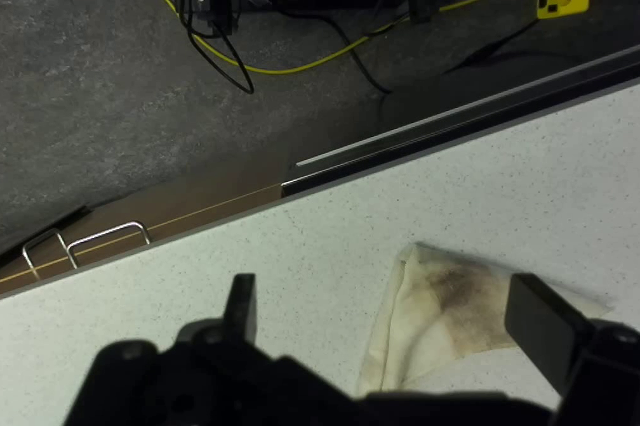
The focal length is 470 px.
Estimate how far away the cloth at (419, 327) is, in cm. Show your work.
Physical size: about 11.7 cm
Endpoints: (377, 315), (493, 349)
Apparent size = sqrt((493 - 377)^2 + (349 - 315)^2) = 121 px
Depth = focal length * physical size / apparent size = 470 * 11.7 / 121 = 45.4 cm
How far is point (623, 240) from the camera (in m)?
0.449
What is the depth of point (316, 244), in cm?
46.5
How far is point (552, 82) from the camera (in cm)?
50.3
